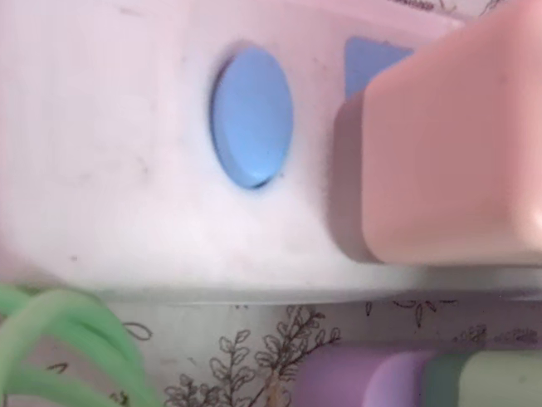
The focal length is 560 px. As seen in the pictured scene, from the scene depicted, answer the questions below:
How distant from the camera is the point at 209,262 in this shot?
8.6 cm

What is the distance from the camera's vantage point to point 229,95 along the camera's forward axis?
86 mm

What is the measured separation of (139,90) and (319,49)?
0.095 feet

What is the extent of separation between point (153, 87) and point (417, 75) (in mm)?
38

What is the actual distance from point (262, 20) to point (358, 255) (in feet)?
0.121

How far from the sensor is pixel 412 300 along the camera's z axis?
0.131 meters

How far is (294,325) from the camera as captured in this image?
0.396 feet

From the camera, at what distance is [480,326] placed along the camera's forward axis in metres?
0.137

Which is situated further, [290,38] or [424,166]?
[290,38]

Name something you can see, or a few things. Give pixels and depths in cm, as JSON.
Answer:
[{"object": "white power strip", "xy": [106, 121], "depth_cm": 8.4}, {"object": "pink charger", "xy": [521, 138], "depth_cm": 5.4}]

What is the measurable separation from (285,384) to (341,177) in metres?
0.050

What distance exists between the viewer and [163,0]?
89 mm

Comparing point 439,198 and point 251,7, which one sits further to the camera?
point 251,7

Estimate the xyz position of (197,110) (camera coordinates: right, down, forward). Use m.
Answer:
(-0.010, -0.012, 0.087)

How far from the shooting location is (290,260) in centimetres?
8.9

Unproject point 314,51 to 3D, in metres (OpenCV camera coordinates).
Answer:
(0.008, -0.022, 0.094)

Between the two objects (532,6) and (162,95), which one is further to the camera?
(162,95)

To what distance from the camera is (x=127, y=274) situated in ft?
0.274
